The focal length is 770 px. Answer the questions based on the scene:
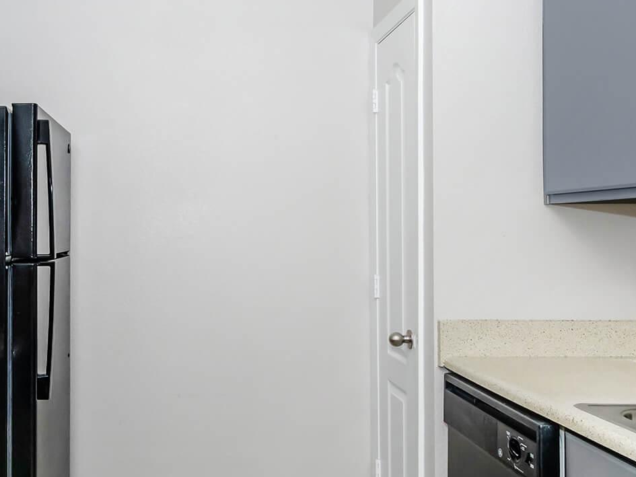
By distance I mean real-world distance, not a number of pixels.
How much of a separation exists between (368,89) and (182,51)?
30.5 inches

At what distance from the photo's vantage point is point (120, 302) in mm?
3082

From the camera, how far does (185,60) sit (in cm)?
315

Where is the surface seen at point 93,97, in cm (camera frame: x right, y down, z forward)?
(-93, -58, 307)

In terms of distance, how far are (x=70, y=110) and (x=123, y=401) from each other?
1.22 meters

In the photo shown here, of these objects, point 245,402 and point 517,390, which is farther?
point 245,402

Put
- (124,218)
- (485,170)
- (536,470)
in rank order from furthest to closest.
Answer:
(124,218), (485,170), (536,470)

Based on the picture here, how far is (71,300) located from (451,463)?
154cm

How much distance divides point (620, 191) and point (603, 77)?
1.04ft

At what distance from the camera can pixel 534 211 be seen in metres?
2.66

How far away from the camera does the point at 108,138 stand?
10.1 ft

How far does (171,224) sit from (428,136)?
1099 mm

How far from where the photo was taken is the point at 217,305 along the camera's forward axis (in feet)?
10.4

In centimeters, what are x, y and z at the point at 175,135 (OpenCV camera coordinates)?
(-59, -42, 314)

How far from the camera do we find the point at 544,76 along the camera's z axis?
2596 millimetres

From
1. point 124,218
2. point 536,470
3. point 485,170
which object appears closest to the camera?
point 536,470

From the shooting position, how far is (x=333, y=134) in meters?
3.25

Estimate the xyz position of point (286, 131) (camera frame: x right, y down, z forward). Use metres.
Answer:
(-0.15, -0.44, 3.22)

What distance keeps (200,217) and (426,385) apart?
1123mm

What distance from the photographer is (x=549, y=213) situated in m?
2.67

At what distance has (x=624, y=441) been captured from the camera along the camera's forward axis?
163 cm

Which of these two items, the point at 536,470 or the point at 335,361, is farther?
the point at 335,361

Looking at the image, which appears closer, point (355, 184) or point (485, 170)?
point (485, 170)
